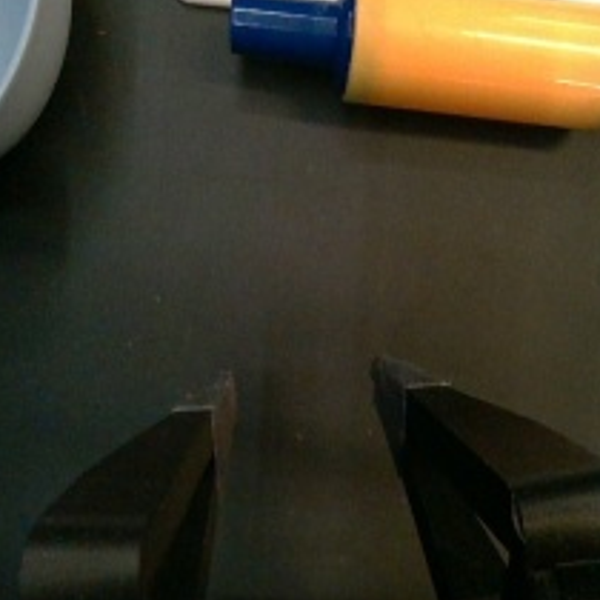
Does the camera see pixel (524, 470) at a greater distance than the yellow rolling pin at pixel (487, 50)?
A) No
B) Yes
A

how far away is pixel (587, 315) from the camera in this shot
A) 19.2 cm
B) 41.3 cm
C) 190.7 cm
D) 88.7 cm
A

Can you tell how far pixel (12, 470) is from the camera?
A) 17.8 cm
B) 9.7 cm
A

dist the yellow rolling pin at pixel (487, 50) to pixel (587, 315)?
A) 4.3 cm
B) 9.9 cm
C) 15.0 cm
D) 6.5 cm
B

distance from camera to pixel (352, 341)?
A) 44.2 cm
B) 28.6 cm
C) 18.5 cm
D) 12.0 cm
C

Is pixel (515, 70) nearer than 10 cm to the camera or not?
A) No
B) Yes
A

